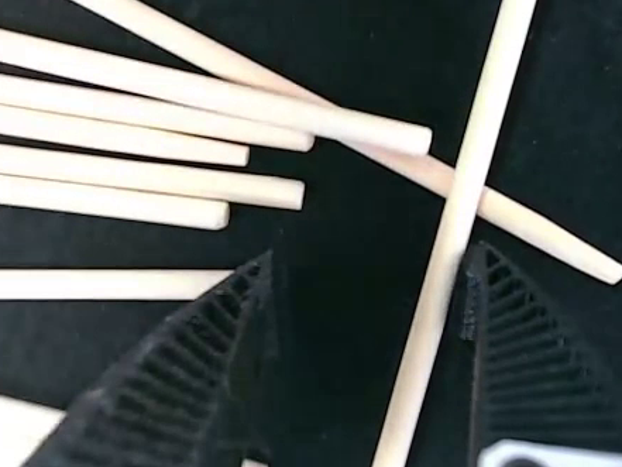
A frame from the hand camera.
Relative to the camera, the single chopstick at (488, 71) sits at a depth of 119 mm.
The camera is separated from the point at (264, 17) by 123 mm.
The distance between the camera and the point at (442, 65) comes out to 122 mm.
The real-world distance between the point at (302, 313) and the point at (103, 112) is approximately 55 mm.
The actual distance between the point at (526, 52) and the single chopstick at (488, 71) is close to 10 mm.
